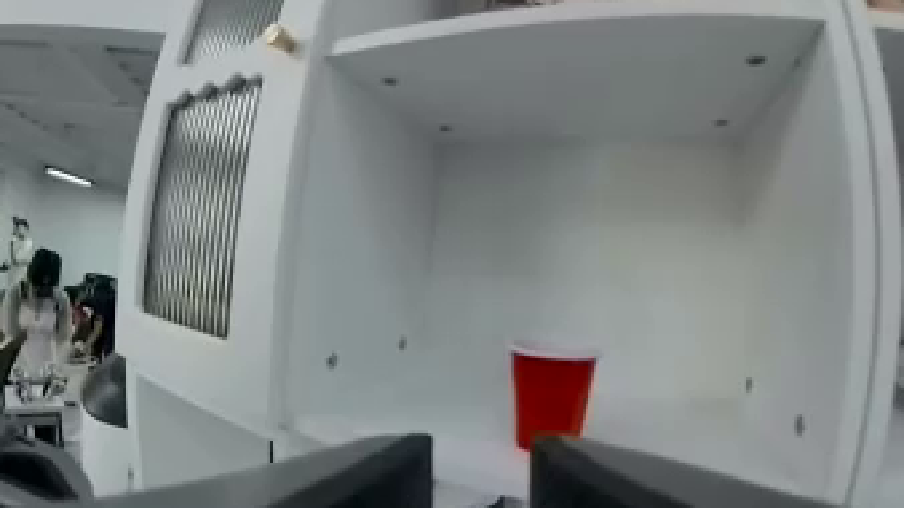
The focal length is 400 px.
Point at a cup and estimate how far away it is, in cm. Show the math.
Pixel: (554, 397)
Edge pixels: (514, 399), (589, 399)
Size in pixels = 589 - 514 = 75 px
Physical size ≈ 5.3 cm
Distance = focal length · physical size / size in pixels = 400 · 5.3 / 75 = 28.3 cm
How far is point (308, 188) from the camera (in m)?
0.32
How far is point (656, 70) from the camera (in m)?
0.31
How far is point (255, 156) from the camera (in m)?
0.32
